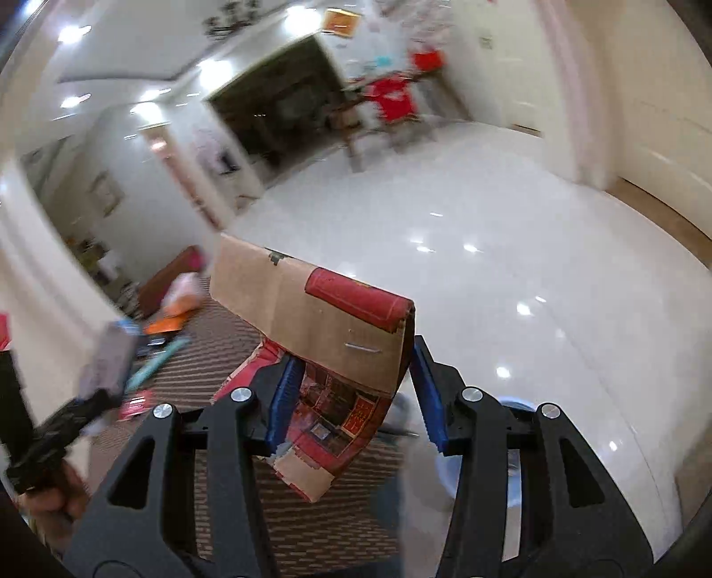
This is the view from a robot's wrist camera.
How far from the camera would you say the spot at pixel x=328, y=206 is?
Roughly 2516 mm

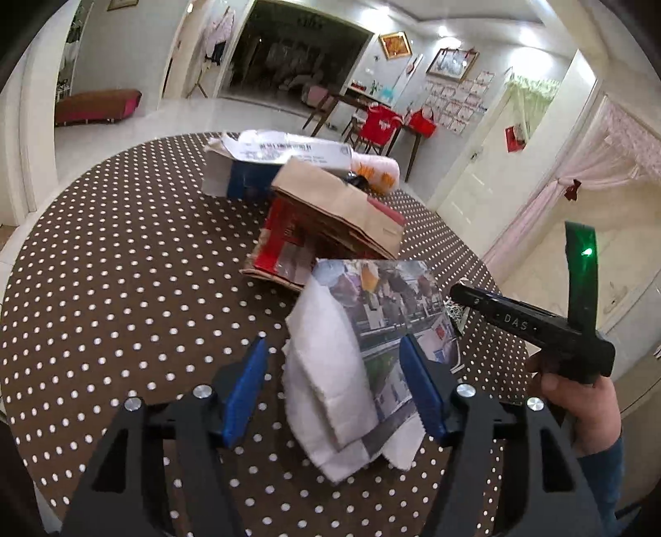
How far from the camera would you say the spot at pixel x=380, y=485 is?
Roughly 106 mm

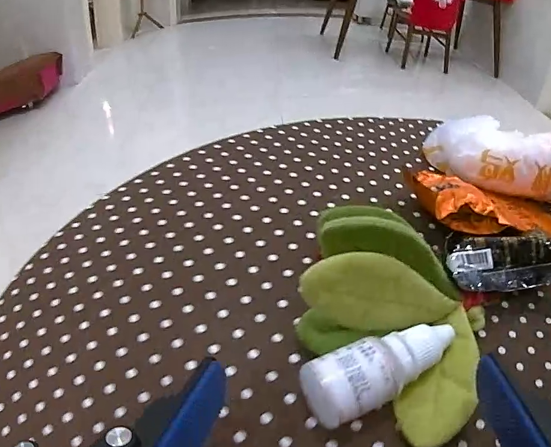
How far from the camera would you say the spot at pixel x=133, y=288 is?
Roughly 168 mm

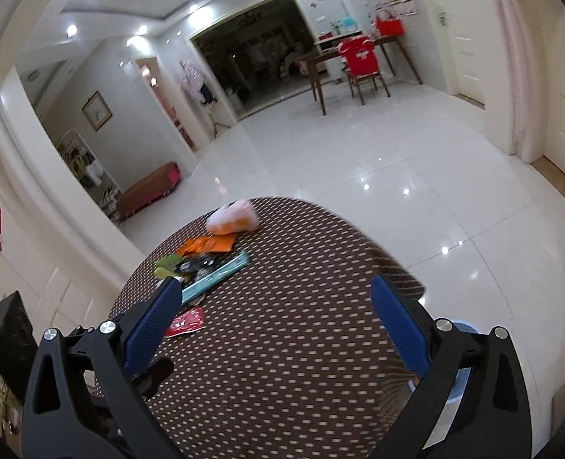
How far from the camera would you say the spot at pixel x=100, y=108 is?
Roughly 2268 mm

